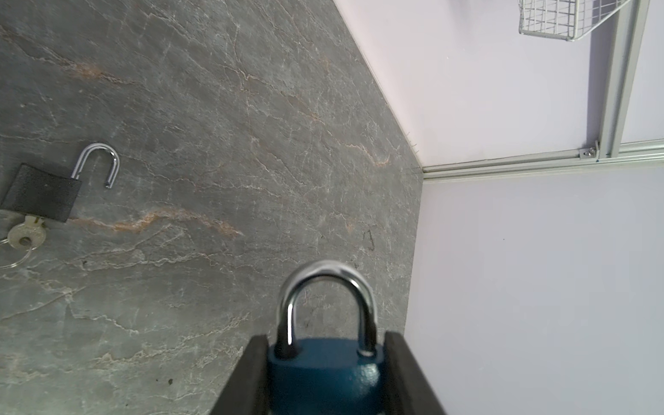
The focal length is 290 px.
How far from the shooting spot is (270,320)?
1.132 ft

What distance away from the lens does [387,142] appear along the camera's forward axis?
634 mm

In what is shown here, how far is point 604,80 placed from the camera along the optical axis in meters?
0.531

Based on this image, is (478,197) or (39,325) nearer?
(39,325)

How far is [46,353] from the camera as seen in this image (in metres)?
0.187

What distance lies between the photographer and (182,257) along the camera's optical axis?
0.852 feet

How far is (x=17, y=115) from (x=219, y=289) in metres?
0.199

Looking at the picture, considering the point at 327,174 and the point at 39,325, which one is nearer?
the point at 39,325

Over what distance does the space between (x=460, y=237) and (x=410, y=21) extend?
0.489 metres

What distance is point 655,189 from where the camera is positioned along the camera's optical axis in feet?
1.988

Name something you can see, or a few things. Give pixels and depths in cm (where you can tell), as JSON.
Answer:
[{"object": "shackle", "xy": [326, 291]}, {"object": "blue padlock", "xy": [326, 384], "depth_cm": 8.2}]

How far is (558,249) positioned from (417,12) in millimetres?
546

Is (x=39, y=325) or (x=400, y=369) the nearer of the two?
(x=400, y=369)

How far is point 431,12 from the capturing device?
0.497m

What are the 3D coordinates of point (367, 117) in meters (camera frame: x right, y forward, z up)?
(0.068, 0.563, 0.167)

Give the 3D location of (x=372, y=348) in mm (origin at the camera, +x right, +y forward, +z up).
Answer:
(12, 90, -39)

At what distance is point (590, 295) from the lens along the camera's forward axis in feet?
1.941

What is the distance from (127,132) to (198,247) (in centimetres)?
11.2
